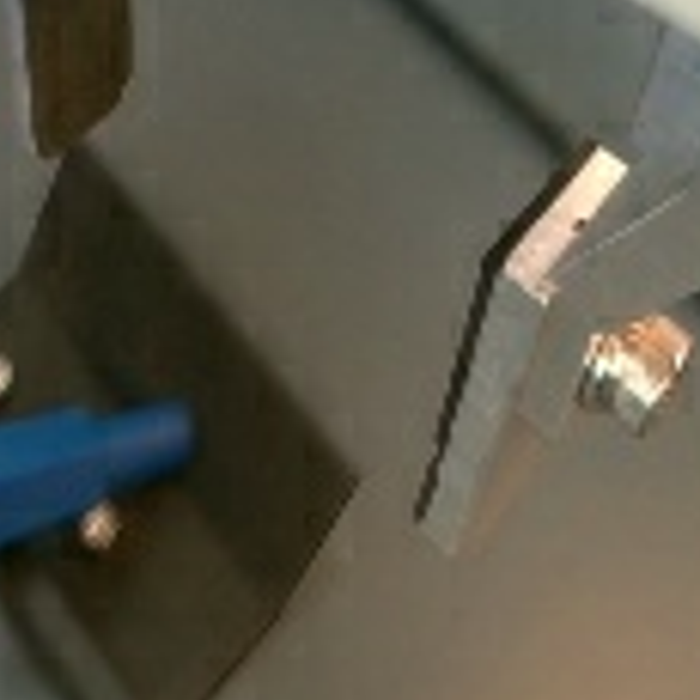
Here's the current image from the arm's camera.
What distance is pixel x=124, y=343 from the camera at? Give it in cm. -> Approximately 29 cm.
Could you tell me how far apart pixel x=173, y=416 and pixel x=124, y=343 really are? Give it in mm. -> Approximately 28 mm.
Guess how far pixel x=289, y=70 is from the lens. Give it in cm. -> Approximately 37 cm.
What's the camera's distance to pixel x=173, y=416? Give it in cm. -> Approximately 27 cm.
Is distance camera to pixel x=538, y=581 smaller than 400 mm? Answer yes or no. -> Yes.
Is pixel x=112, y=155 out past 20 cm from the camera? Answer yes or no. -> Yes.
